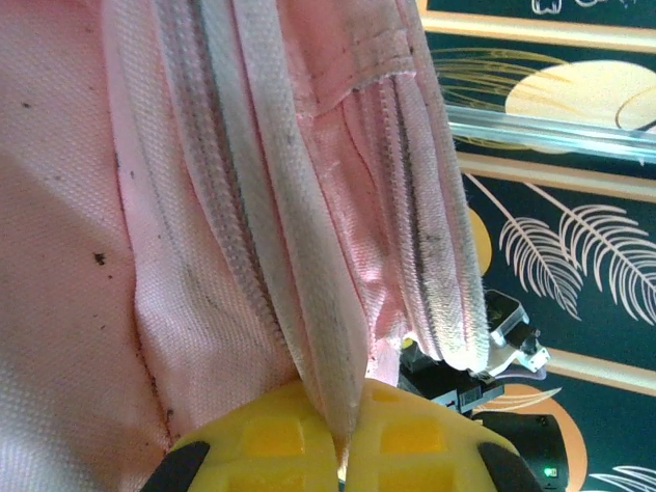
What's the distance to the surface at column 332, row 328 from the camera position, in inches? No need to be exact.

approximately 3in

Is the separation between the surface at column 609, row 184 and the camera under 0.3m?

nope

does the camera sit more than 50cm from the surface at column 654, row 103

yep

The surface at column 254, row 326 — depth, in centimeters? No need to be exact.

approximately 8cm

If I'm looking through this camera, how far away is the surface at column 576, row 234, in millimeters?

approximately 784mm

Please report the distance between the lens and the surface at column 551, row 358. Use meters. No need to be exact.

approximately 0.75m

